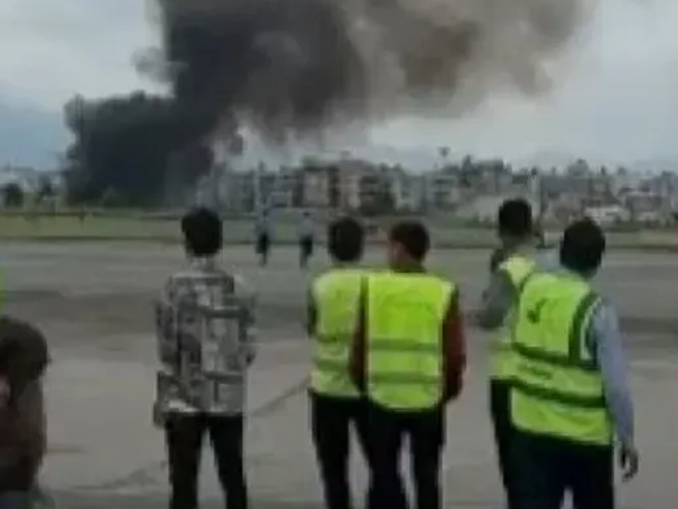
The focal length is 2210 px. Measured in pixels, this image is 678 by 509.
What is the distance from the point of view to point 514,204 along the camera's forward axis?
37.2 feet

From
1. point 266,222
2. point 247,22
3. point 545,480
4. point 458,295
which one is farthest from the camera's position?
point 247,22

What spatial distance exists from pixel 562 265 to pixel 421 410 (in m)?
1.70

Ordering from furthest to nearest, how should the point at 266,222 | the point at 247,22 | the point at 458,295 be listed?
the point at 247,22 → the point at 266,222 → the point at 458,295

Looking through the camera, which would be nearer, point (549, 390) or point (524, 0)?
point (549, 390)

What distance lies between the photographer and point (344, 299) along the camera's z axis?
11.6 m

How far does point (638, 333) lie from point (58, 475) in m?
17.8

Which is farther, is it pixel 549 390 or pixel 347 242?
pixel 347 242

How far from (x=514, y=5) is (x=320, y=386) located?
4759cm

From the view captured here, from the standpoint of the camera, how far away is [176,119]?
241ft

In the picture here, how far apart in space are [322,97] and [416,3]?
6356 millimetres

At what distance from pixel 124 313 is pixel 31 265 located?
16.2 meters

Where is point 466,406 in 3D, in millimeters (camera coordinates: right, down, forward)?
(1169, 1405, 20629)

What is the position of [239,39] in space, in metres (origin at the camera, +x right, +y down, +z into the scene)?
(-3.07, -6.62, 68.08)

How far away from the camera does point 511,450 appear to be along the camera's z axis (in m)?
10.7

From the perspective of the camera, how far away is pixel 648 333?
31366mm

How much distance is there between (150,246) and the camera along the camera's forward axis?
63768 millimetres

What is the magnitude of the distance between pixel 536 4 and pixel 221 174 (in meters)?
20.4

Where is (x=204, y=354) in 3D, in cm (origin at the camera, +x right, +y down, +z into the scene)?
(-67, 49, 1093)

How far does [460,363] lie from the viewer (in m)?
11.5

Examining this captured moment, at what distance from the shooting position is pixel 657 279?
4985cm

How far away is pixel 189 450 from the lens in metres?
11.0

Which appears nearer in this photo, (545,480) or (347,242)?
(545,480)
